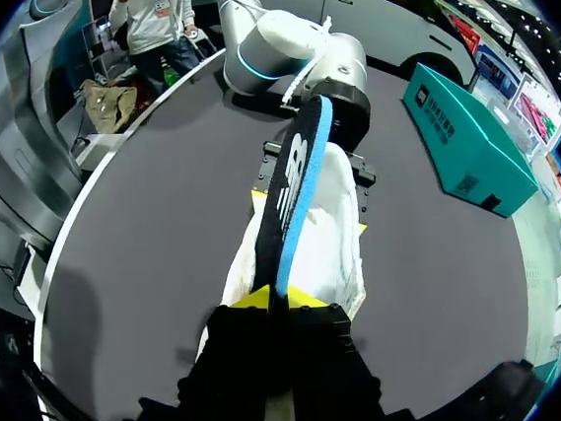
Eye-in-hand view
Depth-wise, the point at <393, 78> or the point at <426, 211>: which comes first? Reply in plain English.
From the camera's viewpoint, the closer of the point at <393, 78> and the point at <426, 211> is the point at <426, 211>.
i need the depth for the point at <340, 49>
Reply in plain English.
Along the camera's viewing axis, the point at <340, 49> is 0.247 meters out.
How far back from the point at <168, 204> is the point at <439, 159> along the optical axis? Reply in plain English.
In this image, the point at <439, 159> is behind the point at <168, 204> by roughly 0.077 meters.
